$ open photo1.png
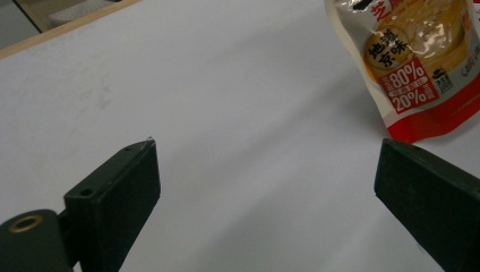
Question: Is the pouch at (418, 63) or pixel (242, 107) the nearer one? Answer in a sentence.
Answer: The pouch at (418, 63) sits closer.

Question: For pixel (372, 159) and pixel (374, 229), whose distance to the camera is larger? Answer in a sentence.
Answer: That would be pixel (372, 159).

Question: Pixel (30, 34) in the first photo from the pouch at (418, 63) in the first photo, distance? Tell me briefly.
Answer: Looks like 57.6 inches.

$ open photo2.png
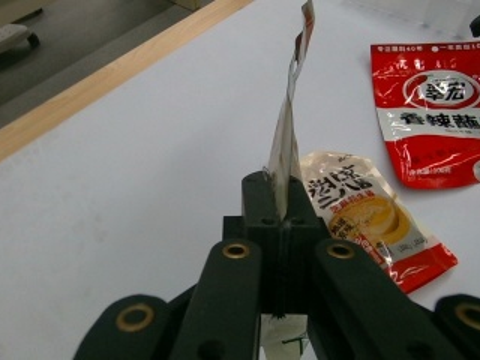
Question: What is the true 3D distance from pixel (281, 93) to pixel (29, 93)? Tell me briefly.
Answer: 57.3 inches

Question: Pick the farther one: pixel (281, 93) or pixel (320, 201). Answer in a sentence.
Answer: I'd go with pixel (281, 93).

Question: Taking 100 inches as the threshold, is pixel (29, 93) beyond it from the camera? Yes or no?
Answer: no

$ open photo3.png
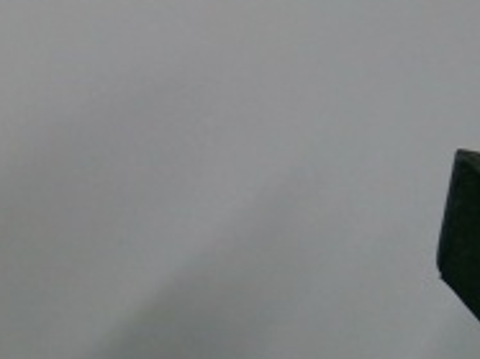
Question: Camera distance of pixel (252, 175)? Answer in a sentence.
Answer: The camera is 6.8 inches from pixel (252, 175).

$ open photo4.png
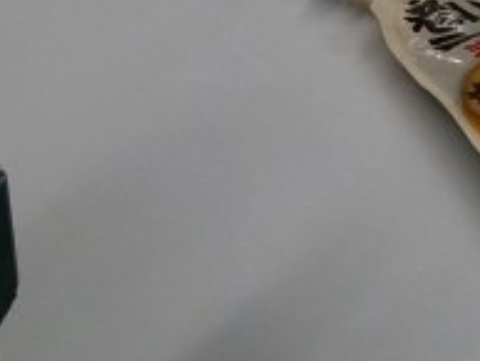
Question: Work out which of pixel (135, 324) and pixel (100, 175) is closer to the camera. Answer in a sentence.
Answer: Pixel (135, 324) is the nearer one.

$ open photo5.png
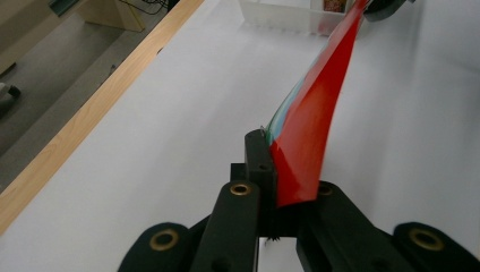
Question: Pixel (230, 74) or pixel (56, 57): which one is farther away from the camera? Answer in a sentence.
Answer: Pixel (56, 57) is deeper.

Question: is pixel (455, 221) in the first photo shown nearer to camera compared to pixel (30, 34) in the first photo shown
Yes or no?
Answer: yes

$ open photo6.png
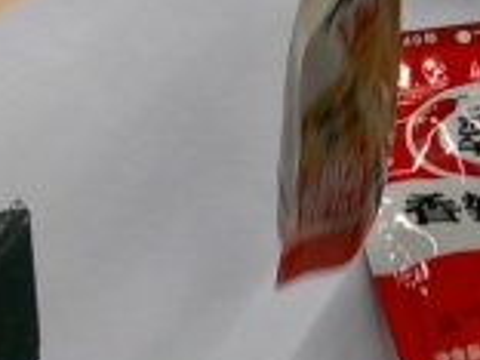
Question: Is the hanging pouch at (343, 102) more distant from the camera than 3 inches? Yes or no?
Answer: yes

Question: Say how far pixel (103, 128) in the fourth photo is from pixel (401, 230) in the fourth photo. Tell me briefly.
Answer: 4.4 inches

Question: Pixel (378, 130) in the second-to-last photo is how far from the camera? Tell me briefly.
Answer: 11.8 inches or so.

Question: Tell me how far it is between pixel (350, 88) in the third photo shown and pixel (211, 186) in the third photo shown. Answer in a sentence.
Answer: It comes to 2.3 inches.

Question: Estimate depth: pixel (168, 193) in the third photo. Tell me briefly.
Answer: 6.6 inches from the camera.

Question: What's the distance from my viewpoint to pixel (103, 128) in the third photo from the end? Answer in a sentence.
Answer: The depth is 7.9 inches.

